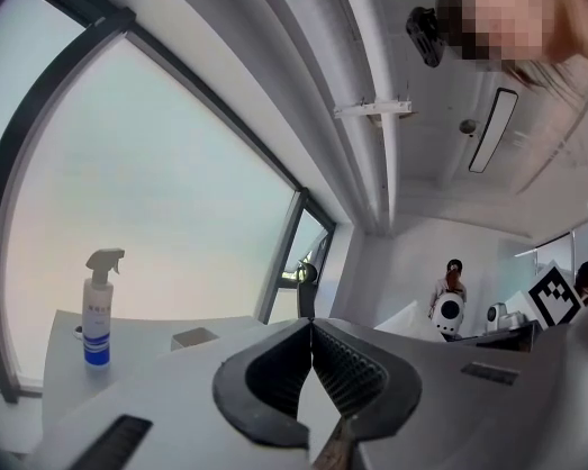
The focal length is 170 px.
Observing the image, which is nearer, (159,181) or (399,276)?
(159,181)

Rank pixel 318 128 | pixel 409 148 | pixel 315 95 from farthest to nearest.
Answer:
pixel 409 148 → pixel 318 128 → pixel 315 95

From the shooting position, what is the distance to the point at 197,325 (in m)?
0.565

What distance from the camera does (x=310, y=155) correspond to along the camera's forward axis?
3.388 ft

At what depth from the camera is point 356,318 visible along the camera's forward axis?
2559 millimetres

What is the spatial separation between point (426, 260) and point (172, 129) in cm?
333.2

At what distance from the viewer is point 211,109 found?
2.546 feet

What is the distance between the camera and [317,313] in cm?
197.7

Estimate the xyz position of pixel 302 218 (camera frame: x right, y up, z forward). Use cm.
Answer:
(9.7, 18.0, 185.6)

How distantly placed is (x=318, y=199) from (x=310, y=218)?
33.9 cm

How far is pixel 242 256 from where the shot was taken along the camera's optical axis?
47.17 inches

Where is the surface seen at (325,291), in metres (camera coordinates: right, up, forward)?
(0.384, -0.711, 2.020)

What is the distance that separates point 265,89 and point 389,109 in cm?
60.5

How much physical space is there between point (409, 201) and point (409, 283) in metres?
1.501

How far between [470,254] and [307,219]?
2.757 m

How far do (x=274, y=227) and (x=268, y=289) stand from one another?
20.48 inches

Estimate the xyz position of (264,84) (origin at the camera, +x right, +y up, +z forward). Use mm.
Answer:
(-148, 680, 626)

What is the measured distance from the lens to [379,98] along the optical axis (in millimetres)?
649

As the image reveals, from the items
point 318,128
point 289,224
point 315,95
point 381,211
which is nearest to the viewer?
point 315,95

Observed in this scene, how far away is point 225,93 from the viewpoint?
27.74 inches

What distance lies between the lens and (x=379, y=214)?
1.991 metres

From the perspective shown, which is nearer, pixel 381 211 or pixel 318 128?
pixel 318 128

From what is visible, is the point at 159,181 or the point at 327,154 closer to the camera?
the point at 159,181
